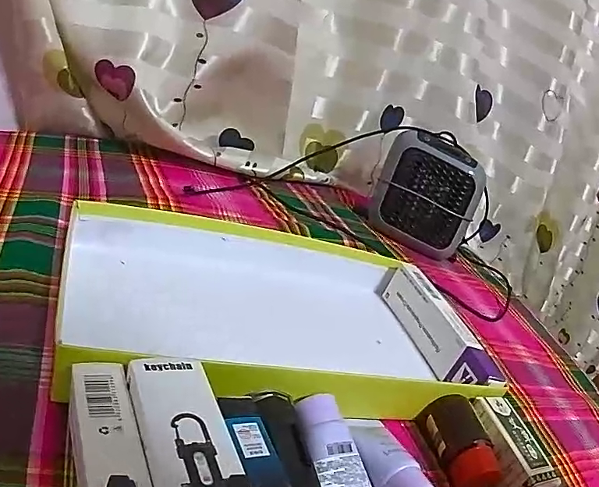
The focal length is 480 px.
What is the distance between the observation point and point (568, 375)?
18.20 inches

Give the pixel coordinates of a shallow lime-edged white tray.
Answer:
(140, 347)

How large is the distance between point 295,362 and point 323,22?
46.0 cm

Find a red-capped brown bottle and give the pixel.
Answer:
[459, 441]

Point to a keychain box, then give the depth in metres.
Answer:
(186,441), 0.144 metres

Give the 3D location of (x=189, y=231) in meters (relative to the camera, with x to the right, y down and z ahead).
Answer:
(-0.076, -0.009, 0.331)

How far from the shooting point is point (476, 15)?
0.59 metres

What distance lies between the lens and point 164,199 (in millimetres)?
425

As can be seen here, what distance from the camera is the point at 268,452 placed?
16.0cm

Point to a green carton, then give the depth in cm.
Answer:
(518, 456), 23.3 cm

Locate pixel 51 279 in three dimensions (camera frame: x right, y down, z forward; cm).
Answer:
(-14.8, 1.7, 26.0)

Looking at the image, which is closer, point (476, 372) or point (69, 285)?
point (69, 285)

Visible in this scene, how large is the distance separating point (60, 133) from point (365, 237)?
37.5cm

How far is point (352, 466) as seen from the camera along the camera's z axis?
200 mm

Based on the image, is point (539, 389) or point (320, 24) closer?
point (539, 389)

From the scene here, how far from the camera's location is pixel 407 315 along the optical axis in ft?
1.21

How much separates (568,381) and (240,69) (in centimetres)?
47.6

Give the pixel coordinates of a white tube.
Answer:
(342,464)

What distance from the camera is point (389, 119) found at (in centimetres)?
65.0

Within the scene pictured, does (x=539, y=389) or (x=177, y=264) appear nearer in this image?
(x=177, y=264)

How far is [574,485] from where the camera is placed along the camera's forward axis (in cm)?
28.6

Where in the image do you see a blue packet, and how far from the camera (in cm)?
[249,449], 15.7 cm

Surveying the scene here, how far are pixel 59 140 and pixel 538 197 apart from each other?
30.78 inches
